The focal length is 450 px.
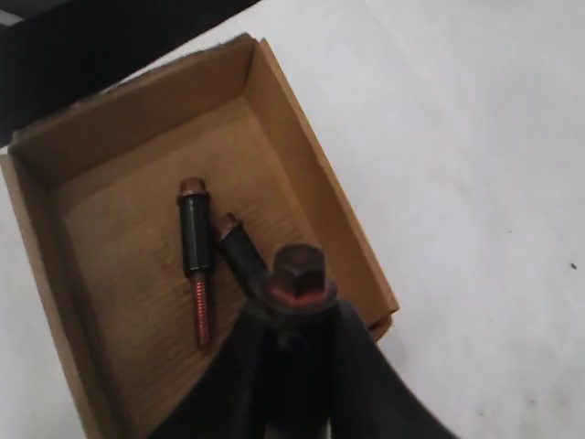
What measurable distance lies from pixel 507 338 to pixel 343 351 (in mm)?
231

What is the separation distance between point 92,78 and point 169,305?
149 mm

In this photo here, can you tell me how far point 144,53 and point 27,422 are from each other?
0.223m

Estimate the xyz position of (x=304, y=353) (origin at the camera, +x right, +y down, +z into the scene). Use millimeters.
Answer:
(3, 35, 102)

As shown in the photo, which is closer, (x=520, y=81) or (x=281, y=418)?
(x=281, y=418)

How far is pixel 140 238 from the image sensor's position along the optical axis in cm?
27.1

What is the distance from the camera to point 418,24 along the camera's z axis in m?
0.338

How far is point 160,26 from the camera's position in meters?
0.302

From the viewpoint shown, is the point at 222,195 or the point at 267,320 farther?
the point at 222,195

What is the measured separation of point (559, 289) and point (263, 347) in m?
0.275

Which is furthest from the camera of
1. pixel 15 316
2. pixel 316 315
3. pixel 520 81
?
pixel 520 81

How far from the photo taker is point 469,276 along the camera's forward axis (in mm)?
288

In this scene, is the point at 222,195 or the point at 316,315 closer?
the point at 316,315

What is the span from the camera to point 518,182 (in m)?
0.317

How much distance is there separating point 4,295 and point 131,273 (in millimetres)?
67

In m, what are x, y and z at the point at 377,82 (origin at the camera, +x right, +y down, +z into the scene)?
(0.059, -0.082, 0.316)

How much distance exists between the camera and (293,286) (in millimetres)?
100

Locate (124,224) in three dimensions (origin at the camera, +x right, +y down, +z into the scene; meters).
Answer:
(-0.101, 0.015, 0.271)

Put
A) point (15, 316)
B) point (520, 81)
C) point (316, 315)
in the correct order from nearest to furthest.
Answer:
point (316, 315), point (15, 316), point (520, 81)

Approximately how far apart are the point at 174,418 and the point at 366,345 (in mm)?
41

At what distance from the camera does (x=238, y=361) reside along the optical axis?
0.088 metres

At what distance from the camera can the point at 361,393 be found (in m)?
0.082

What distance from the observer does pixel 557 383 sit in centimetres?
28.3
